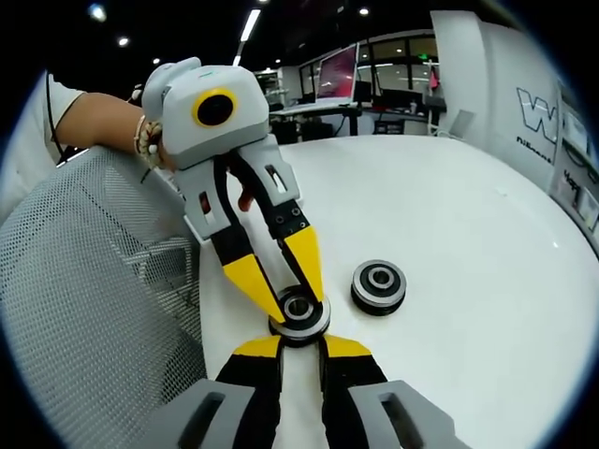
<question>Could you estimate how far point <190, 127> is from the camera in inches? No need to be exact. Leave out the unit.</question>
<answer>4</answer>
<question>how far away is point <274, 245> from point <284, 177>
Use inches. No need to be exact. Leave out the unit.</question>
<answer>3</answer>
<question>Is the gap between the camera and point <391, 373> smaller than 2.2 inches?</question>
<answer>No</answer>
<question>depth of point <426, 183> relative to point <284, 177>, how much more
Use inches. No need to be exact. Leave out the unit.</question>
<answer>6</answer>
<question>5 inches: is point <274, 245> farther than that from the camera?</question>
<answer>Yes</answer>
